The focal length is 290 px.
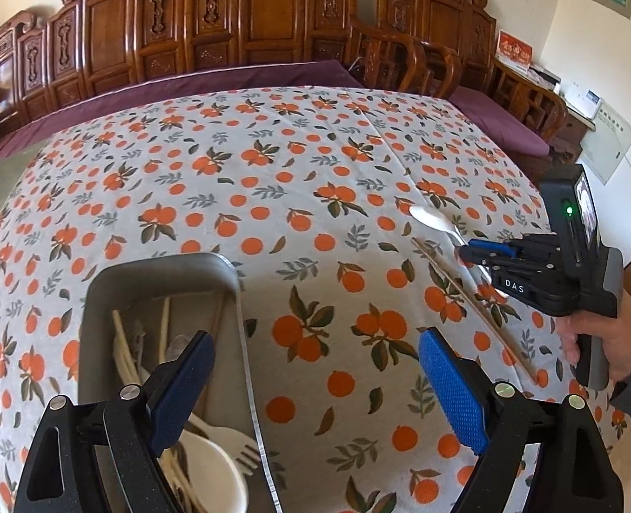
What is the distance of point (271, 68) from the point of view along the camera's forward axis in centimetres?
90.9

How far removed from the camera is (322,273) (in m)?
0.261

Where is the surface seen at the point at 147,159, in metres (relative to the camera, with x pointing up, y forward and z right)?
(0.139, 0.346, -0.243)

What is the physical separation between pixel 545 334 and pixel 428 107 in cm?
53.6

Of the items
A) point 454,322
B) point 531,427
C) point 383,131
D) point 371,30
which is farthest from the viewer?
point 371,30

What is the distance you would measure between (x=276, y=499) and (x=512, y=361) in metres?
0.242

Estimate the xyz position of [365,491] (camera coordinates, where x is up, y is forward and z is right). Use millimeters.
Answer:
(-168, 151, 36)

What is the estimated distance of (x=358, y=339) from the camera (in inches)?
8.90

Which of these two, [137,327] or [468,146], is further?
[468,146]

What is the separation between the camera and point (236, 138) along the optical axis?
389 millimetres

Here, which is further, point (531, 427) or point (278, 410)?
point (278, 410)

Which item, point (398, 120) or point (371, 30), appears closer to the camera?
point (398, 120)

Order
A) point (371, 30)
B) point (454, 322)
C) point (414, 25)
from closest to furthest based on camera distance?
point (454, 322)
point (371, 30)
point (414, 25)

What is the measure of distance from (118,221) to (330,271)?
24.9 centimetres

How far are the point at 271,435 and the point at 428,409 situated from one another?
0.122 m

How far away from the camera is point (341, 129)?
1.404ft

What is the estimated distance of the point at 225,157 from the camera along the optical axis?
35.5 centimetres

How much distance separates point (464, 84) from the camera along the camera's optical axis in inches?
45.16

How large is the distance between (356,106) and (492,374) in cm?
49.6

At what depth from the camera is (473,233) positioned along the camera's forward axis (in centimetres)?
31.6

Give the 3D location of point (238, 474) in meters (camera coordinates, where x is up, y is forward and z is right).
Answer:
(-0.131, 0.131, -0.046)

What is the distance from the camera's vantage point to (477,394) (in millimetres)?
70

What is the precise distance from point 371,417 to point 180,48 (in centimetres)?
129.4
